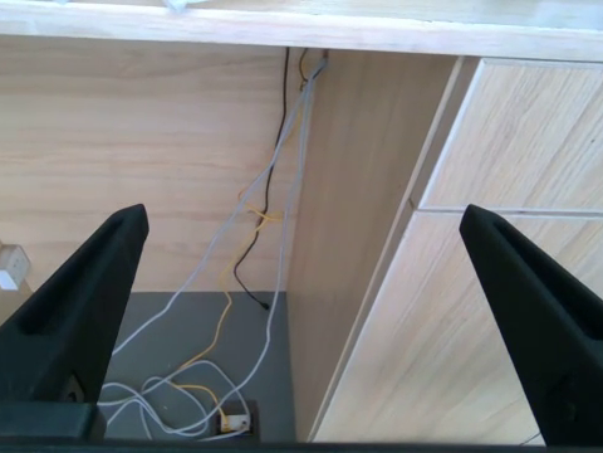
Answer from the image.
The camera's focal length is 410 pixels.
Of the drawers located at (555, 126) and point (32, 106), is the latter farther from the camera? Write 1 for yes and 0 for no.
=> 1
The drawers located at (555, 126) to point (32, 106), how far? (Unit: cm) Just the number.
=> 80.4
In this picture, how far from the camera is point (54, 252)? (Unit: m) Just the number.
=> 1.004
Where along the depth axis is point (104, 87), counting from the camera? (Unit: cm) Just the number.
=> 71.9
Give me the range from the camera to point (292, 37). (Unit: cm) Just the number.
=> 24.2
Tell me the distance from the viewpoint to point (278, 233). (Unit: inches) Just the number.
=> 39.2
